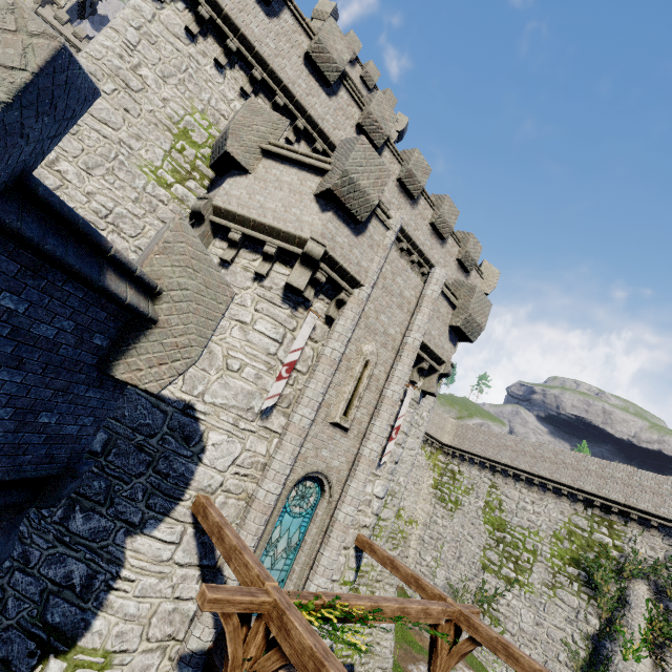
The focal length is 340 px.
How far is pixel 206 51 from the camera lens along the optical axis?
10469mm

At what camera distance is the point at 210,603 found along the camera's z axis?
13.9ft

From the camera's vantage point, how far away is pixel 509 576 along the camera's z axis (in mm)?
25469

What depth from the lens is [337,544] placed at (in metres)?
9.58

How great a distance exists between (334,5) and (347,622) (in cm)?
3549

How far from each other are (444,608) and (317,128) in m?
15.3

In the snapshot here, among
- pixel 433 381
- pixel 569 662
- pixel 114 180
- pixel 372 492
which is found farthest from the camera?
pixel 569 662

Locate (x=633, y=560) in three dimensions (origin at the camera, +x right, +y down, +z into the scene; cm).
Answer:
(1896, 1428, 2141)

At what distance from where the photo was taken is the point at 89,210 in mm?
8828

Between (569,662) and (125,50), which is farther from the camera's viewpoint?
(569,662)

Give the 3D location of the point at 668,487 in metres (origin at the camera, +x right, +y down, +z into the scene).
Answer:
(21.65, 9.88, 21.89)

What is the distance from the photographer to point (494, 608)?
25188 millimetres

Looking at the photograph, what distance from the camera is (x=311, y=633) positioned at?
14.1 feet

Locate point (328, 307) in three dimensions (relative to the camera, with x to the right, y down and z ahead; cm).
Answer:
(-23, -83, 966)

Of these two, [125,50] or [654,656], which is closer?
[125,50]

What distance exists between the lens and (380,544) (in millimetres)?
16703

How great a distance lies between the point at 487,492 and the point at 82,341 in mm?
33140

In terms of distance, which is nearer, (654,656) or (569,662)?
(654,656)

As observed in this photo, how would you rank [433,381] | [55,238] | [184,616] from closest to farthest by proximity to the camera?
[55,238] < [184,616] < [433,381]

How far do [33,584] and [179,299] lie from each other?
724 centimetres

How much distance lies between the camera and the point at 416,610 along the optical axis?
6914 millimetres

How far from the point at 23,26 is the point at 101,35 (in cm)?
1065

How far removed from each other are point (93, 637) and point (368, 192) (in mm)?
11559
